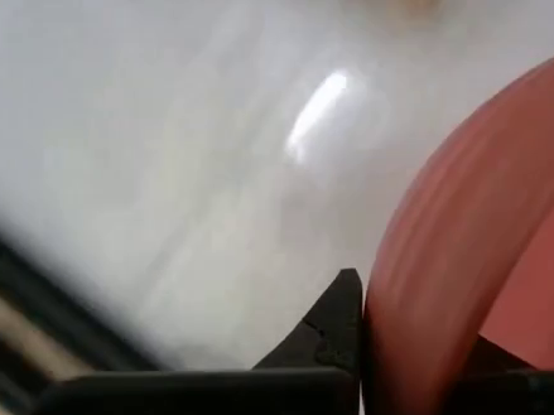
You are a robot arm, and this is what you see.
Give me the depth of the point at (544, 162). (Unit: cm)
The z-distance from the camera to the point at (544, 162) is 5.7cm.
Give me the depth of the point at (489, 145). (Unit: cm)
The z-distance from the camera to the point at (489, 145) is 7.4cm.
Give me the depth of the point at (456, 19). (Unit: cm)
The z-distance from the camera to the point at (456, 19) is 23.2cm.
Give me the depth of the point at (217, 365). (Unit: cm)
The z-distance from the camera to the point at (217, 365) is 28.6cm.
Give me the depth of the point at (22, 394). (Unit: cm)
The z-distance from the camera to the point at (22, 394) is 30.2cm.
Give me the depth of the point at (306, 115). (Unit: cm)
The z-distance from the camera to the point at (306, 115) is 25.4cm.
